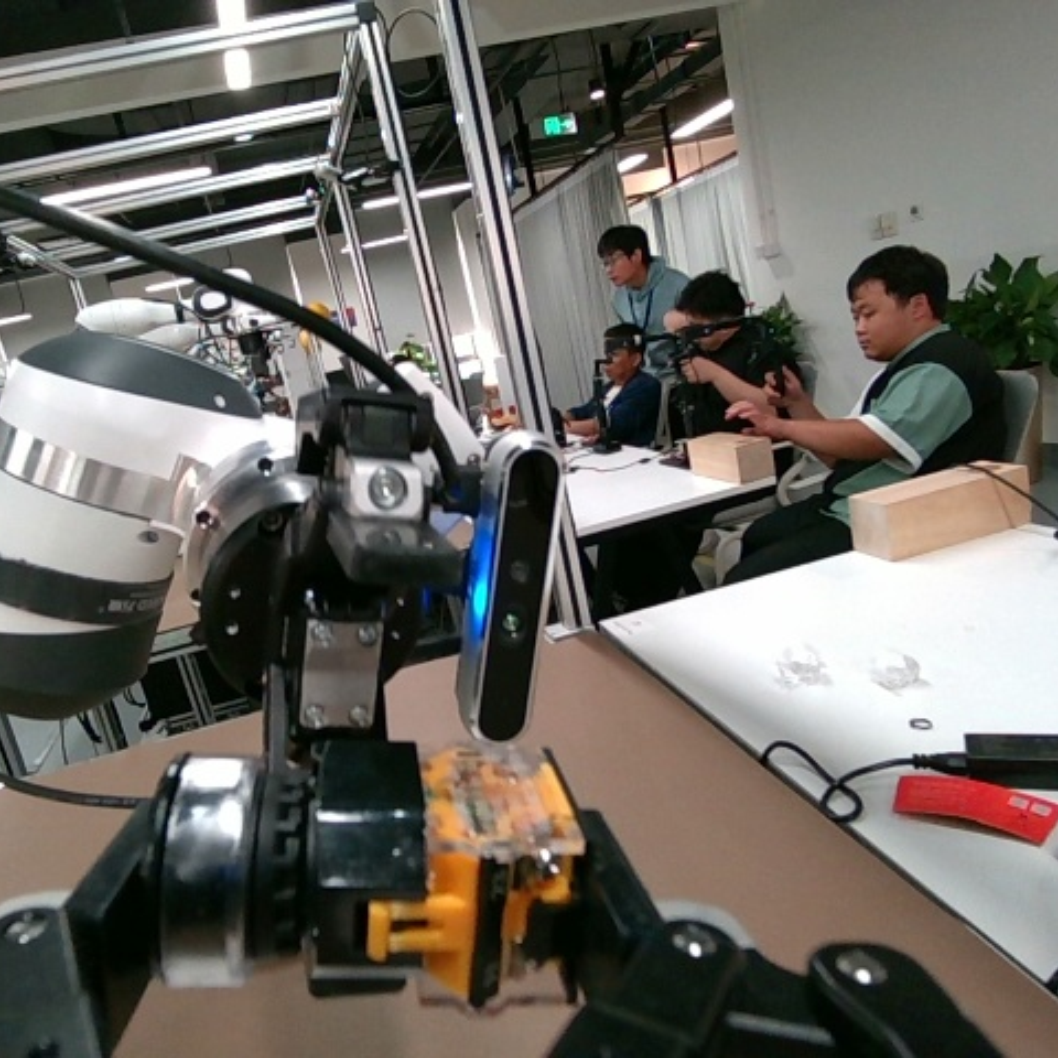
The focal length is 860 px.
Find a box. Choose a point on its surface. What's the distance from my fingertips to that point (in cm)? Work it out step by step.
Where the fingertips would meet: pixel (378, 843), depth ~ 16.4 cm
Box: pixel (931, 512), depth ~ 130.3 cm
Forward = object depth - fingertip depth = 130.3 - 16.4 = 113.9 cm
Right of the fingertips ~ 77.4 cm
Down from the fingertips ~ -9.1 cm
Straight-line distance = sqrt(forward**2 + right**2 + down**2) = sqrt(113.9**2 + 77.4**2 + (-9.1)**2) = 138.0 cm
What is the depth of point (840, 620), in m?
1.136
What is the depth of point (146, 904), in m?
0.129
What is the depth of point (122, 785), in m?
1.141
